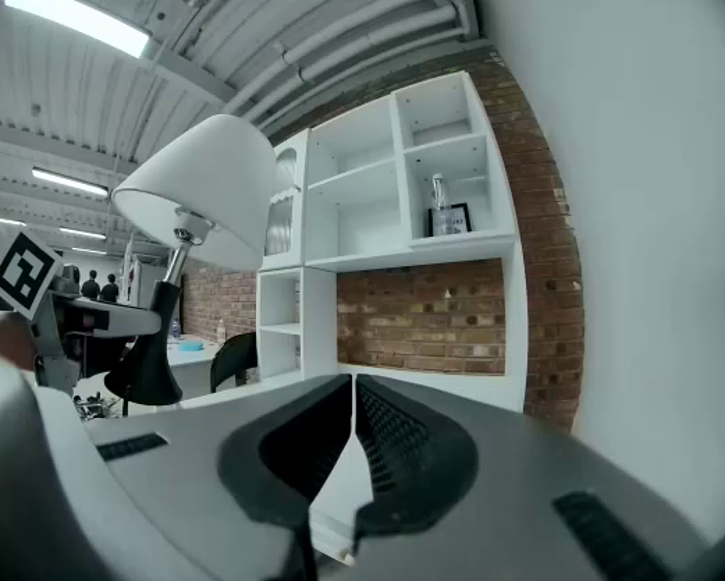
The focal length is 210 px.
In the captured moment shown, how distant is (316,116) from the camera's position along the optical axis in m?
1.20

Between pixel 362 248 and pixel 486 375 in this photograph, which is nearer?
pixel 486 375

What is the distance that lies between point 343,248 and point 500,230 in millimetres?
670

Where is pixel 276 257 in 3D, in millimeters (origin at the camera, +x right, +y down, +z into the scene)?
(-355, -135, 818)

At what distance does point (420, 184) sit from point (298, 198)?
1.592 ft

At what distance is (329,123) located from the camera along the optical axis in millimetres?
733

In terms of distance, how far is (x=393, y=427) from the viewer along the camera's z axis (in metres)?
0.08

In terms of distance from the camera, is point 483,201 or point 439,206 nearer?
point 439,206

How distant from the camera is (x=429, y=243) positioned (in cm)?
53.9

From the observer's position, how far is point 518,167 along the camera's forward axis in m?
0.68

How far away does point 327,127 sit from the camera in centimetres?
75.4

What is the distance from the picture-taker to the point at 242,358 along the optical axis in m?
0.85

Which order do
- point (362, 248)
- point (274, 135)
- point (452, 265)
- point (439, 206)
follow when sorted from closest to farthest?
point (439, 206)
point (452, 265)
point (362, 248)
point (274, 135)

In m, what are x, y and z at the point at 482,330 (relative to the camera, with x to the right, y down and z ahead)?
(0.458, 0.159, 0.746)

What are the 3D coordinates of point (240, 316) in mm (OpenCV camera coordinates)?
(-935, 212, 1473)

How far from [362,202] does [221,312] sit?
153.2 cm

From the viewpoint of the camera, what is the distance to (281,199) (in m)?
0.83

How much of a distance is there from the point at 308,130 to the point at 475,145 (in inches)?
27.88

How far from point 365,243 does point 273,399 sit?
0.87 meters

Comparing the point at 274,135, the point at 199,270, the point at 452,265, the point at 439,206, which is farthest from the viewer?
the point at 199,270

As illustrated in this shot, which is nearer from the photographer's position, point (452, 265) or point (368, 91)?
point (452, 265)

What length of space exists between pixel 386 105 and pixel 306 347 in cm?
98.6

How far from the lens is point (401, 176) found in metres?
0.58
